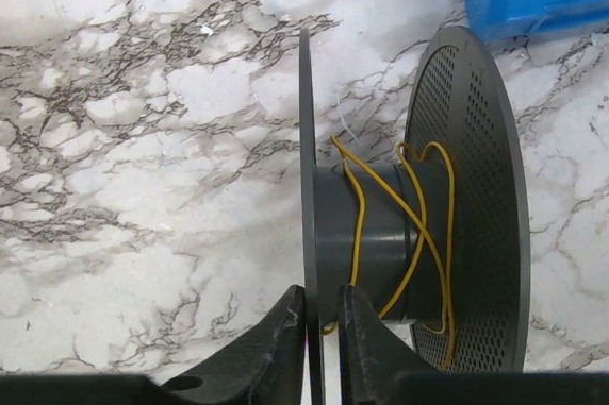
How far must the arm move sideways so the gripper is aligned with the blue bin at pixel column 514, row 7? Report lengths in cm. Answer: 10.9 cm right
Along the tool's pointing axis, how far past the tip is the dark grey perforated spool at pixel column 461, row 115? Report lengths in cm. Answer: 8.0 cm
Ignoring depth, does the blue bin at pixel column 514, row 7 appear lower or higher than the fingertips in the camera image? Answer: Higher
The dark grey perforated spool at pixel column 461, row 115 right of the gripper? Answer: Yes
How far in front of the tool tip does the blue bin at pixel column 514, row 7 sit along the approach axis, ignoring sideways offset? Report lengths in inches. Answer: 7.8 in
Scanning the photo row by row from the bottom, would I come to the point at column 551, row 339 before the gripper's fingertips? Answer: Yes
